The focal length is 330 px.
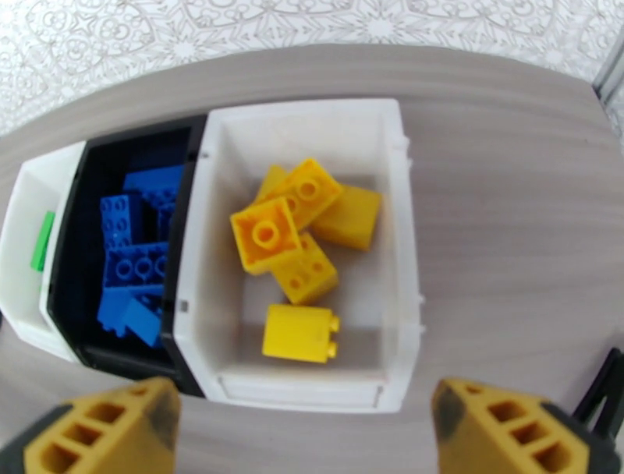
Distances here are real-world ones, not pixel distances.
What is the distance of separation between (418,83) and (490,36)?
0.143 metres

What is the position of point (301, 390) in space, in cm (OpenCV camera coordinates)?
(-0.5, 8.4, 16.9)

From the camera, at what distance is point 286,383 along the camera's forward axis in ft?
0.553

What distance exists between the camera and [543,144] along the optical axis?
0.240 meters

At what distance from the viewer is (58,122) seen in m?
0.355

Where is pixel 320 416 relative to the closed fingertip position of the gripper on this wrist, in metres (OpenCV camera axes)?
(0.005, 0.073, 0.110)

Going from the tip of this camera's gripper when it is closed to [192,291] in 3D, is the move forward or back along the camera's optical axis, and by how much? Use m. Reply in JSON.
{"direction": "forward", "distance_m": 0.068}

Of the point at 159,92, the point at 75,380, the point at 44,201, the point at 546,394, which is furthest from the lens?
the point at 159,92

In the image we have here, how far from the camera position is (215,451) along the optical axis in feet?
0.649

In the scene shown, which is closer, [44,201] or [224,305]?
[224,305]

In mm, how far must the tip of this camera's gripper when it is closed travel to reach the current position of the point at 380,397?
90

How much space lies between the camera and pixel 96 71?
34.8 cm

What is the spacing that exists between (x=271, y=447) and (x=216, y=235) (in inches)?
6.03

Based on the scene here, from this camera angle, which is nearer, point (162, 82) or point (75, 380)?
point (75, 380)

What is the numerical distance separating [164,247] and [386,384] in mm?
164

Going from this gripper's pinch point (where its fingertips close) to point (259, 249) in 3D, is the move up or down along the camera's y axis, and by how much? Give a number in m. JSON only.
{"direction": "up", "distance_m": 0.043}

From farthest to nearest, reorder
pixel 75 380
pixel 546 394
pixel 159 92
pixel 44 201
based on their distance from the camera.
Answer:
pixel 159 92
pixel 44 201
pixel 75 380
pixel 546 394

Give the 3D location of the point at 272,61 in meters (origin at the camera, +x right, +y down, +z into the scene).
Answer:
(-0.040, -0.191, 0.311)

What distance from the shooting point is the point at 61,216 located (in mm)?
191

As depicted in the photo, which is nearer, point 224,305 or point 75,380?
point 224,305

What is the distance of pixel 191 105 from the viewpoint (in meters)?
0.305

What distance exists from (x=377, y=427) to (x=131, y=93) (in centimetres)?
44.0

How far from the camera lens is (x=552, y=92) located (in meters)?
0.259

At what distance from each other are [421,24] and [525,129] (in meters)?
0.166

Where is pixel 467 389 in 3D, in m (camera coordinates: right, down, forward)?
(0.046, 0.044, 0.079)

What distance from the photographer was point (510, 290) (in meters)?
0.207

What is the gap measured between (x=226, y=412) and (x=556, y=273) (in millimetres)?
279
